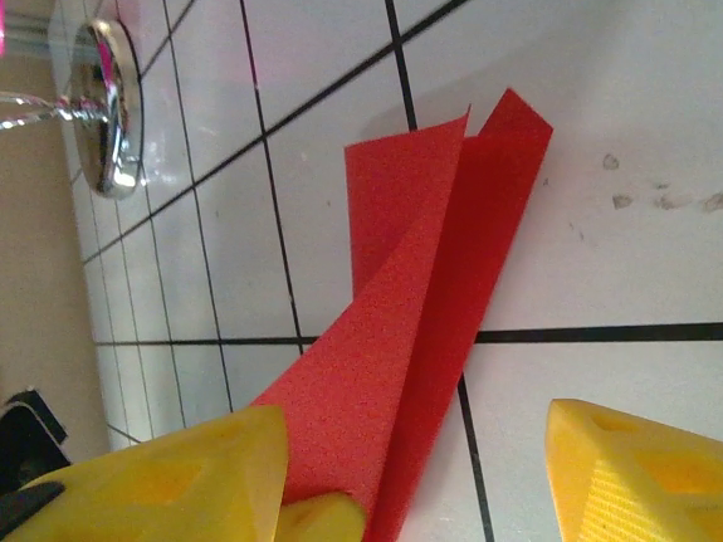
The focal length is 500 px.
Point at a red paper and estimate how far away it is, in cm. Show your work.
Location: (436, 196)
Opposite edges: (316, 493), (458, 120)
Size in the image = √((458 - 316)² + (493 - 120)²) = 399 px
Actual size ≈ 12.7 cm
Distance = focal length · actual size / size in the image = 500 · 12.7 / 399 = 15.9 cm
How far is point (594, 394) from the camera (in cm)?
12.8
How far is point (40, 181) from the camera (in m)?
0.64
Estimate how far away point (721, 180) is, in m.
0.10
